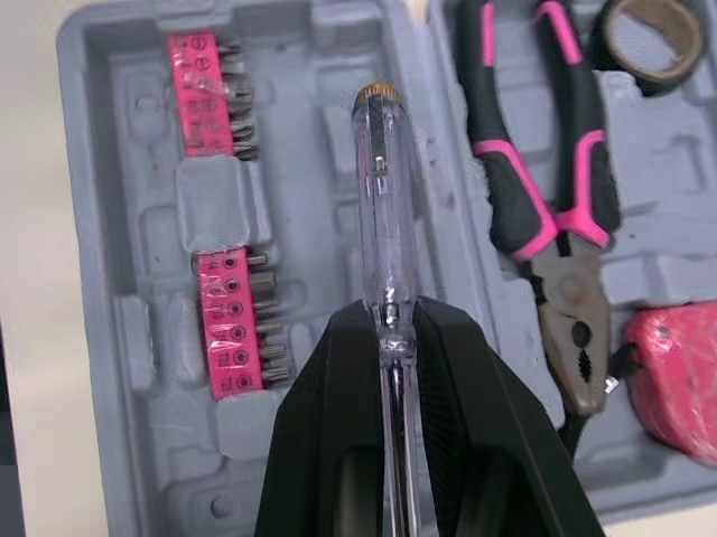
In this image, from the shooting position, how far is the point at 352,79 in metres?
0.162

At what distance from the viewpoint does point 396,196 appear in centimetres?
10.5

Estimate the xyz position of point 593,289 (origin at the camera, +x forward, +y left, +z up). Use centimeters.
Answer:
(15.2, -8.1, -0.7)

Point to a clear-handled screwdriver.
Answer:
(381,214)

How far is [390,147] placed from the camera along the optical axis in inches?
4.20

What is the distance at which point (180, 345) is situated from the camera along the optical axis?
0.136 metres

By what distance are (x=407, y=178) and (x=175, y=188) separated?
0.257ft

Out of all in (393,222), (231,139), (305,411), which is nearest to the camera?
(305,411)

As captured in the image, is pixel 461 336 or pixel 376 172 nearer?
pixel 461 336

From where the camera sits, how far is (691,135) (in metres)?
0.173

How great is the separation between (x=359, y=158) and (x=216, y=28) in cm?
8.2

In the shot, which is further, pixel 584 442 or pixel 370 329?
pixel 584 442

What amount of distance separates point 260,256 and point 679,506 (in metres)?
0.160

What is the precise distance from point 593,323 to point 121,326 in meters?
0.155

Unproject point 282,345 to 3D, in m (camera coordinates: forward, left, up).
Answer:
(0.143, 0.025, -0.024)

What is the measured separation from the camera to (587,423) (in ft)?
0.526

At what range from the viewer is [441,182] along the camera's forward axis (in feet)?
0.481

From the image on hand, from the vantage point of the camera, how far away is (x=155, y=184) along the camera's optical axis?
155 millimetres
